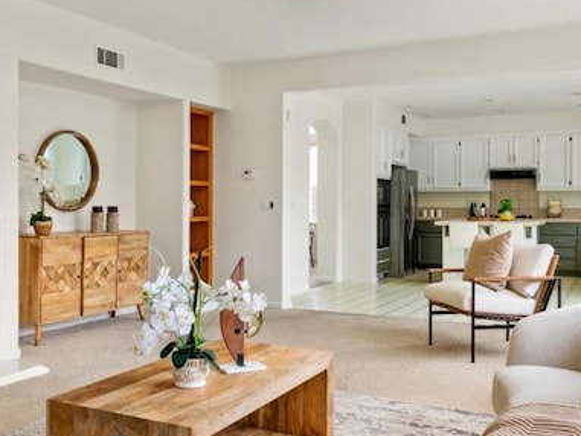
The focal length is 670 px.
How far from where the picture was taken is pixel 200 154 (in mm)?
7322

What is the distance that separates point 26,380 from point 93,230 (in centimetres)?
203

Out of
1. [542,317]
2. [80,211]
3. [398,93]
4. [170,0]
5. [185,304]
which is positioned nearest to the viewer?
[185,304]

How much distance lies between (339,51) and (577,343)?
4.22 m

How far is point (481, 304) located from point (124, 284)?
3.02 metres

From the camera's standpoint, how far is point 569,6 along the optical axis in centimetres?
509

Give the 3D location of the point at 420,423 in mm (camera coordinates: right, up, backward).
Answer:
(638, -1013, -3370)

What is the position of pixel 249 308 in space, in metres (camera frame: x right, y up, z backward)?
(-0.15, -0.34, -2.50)

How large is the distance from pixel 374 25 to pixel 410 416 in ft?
10.8

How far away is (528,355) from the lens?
2.93 metres

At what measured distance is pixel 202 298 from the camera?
8.12ft

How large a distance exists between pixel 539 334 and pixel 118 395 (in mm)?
1792

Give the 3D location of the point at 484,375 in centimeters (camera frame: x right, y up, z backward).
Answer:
(122, -100, -434)

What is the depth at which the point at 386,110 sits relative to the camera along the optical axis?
969 cm

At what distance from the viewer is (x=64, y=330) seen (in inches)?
224

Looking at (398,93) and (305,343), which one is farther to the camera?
(398,93)

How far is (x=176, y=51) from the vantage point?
634 centimetres

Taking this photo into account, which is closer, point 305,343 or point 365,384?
point 365,384

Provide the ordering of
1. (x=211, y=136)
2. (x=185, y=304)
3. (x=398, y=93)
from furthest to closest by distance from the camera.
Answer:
(x=398, y=93), (x=211, y=136), (x=185, y=304)

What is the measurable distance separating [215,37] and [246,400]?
167 inches

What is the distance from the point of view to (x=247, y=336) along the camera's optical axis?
2.73m

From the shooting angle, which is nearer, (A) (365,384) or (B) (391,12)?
(A) (365,384)

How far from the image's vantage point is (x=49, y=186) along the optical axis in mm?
5468
